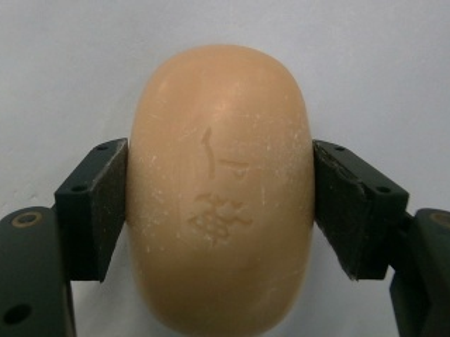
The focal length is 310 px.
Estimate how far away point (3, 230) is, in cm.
6.7
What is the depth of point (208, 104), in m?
0.08
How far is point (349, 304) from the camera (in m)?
0.11
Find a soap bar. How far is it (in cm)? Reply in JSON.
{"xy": [220, 188], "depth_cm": 7.7}
